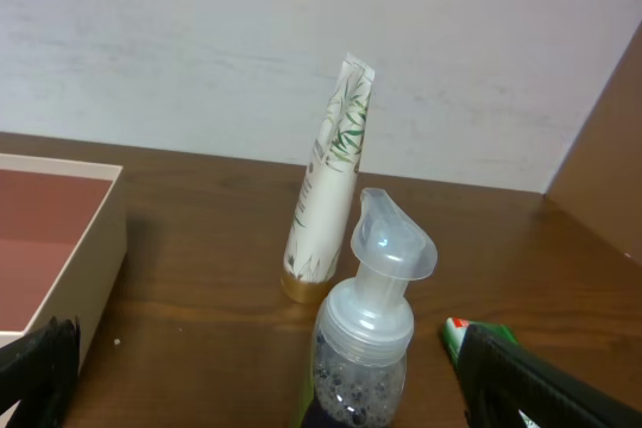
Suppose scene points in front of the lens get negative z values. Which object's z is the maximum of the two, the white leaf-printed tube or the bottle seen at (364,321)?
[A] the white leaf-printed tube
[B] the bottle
[B]
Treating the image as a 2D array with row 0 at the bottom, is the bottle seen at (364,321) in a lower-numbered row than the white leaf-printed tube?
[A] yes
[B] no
[A]
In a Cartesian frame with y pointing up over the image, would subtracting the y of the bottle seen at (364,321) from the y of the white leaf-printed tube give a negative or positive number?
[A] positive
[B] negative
[A]
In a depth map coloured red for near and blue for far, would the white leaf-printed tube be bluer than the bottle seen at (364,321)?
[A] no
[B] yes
[B]
